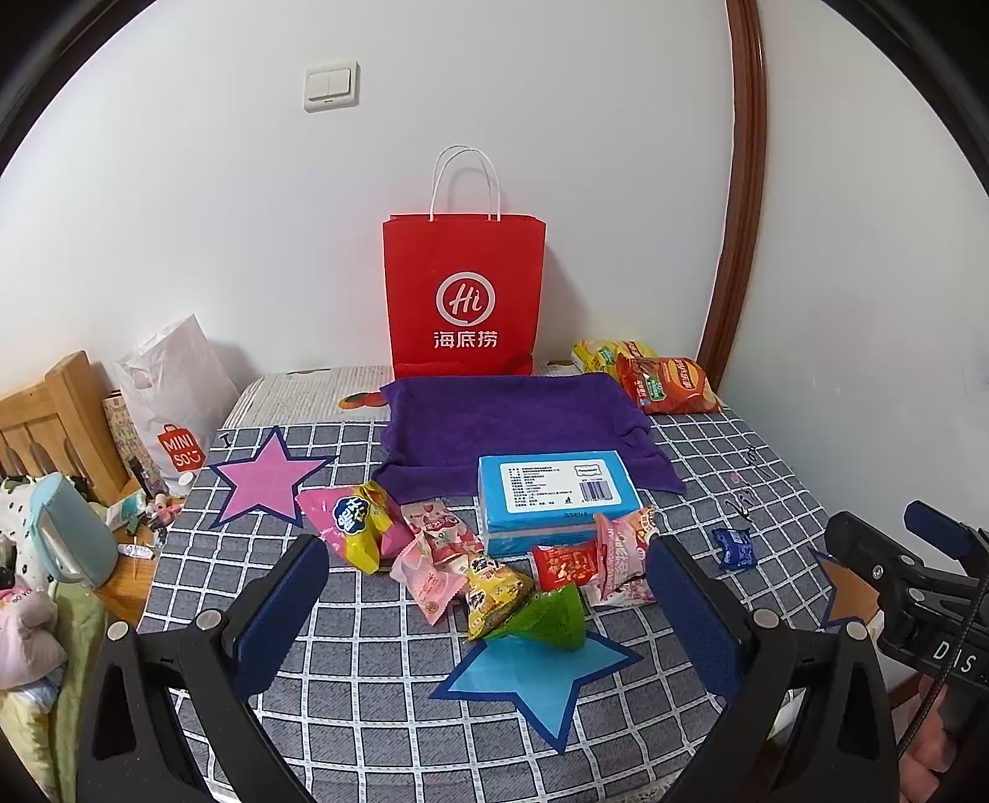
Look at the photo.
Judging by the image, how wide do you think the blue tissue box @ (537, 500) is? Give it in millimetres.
97 millimetres wide.
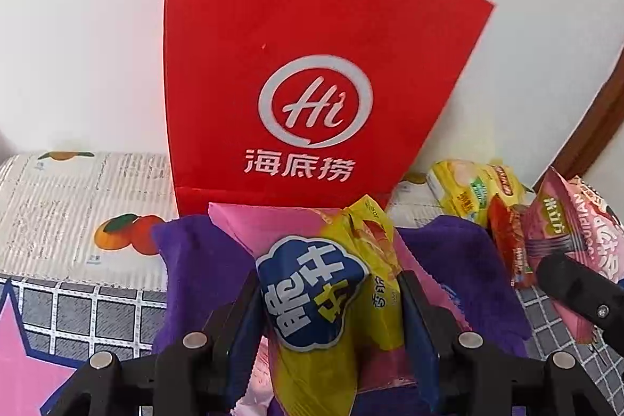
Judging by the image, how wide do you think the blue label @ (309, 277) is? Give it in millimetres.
31 millimetres wide.
